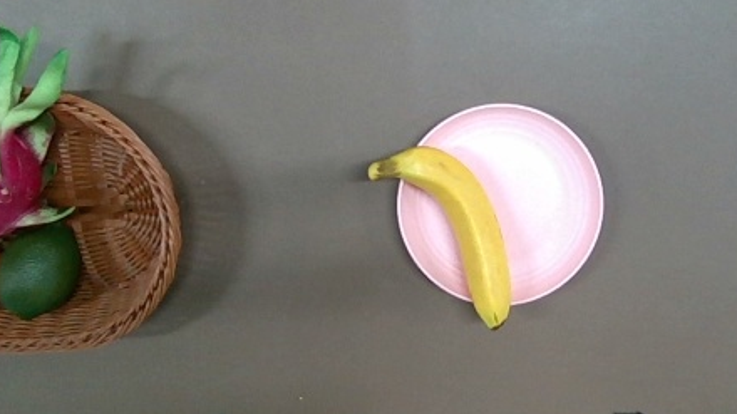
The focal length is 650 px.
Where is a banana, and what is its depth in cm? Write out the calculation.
Pixel: (432, 170)
Endpoints: (401, 150), (510, 287)
Apparent span = sqrt((510 - 401)^2 + (287 - 150)^2) = 175 px
Actual span ≈ 16.6 cm
Distance from the camera = focal length * actual span / apparent span = 650 * 16.6 / 175 = 61.7 cm
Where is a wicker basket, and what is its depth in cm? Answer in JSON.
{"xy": [109, 178], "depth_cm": 62.4}
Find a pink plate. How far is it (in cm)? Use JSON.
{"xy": [536, 170], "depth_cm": 63.1}
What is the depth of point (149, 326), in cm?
66.9
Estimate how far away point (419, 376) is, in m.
0.677
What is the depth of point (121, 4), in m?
0.612
